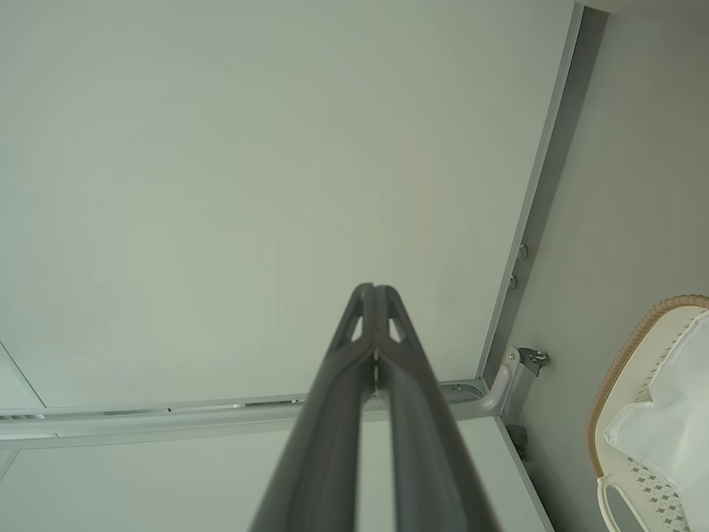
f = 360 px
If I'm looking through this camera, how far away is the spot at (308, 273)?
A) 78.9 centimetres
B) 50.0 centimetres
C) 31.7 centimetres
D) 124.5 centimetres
A

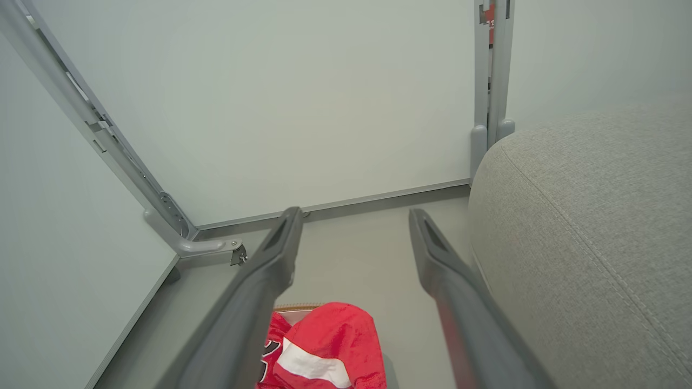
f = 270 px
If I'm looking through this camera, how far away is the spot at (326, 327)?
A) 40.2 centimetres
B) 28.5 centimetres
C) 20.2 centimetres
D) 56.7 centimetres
A

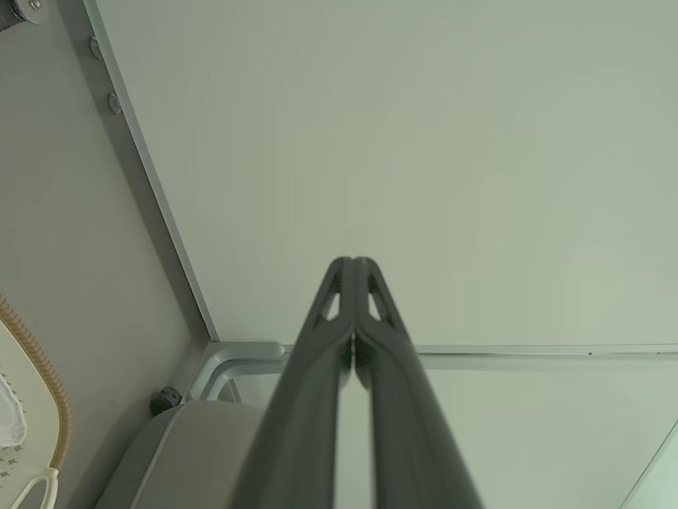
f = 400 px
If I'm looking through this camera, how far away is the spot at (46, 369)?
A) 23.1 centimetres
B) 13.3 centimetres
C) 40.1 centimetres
C

